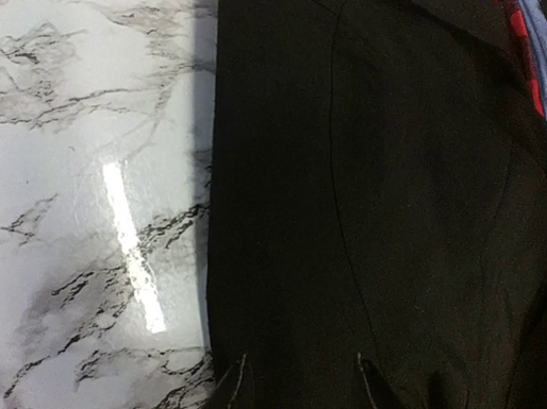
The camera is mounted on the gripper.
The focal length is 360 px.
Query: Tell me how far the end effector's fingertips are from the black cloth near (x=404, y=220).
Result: 9.1 cm
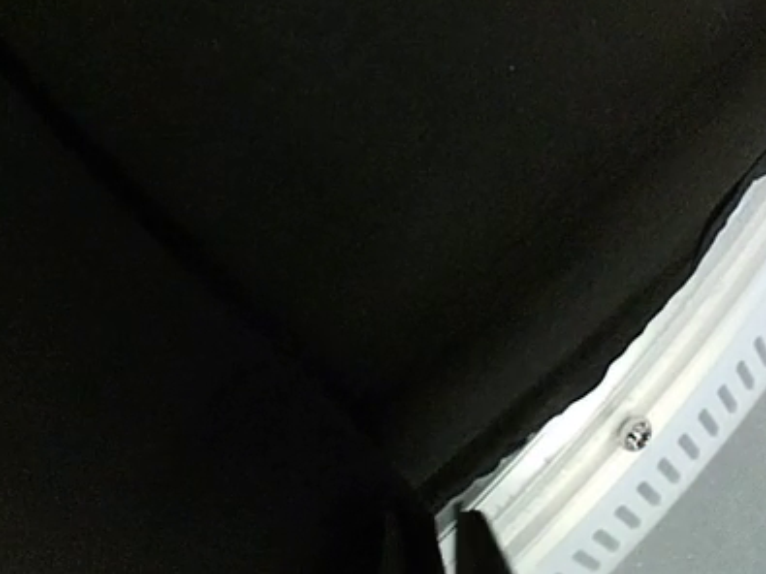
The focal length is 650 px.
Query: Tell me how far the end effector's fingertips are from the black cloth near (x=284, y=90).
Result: 8.3 cm
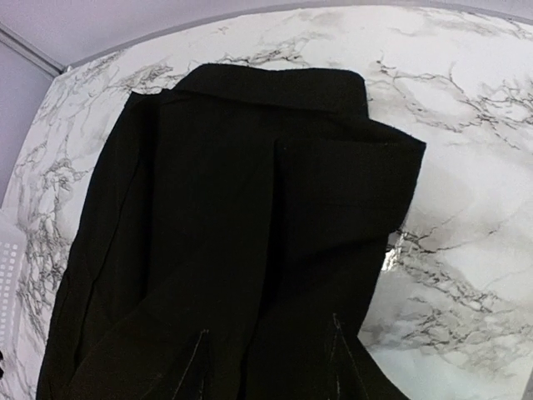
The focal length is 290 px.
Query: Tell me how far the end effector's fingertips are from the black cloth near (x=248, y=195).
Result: 8.4 cm
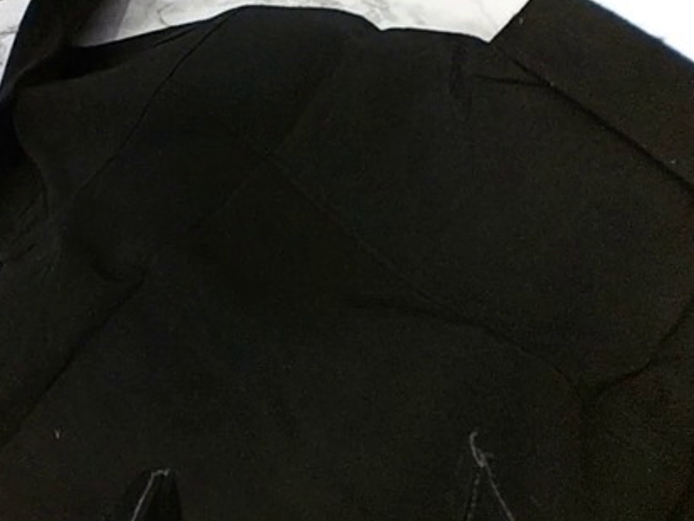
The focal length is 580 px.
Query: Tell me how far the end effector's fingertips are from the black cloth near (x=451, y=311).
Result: 12.7 cm
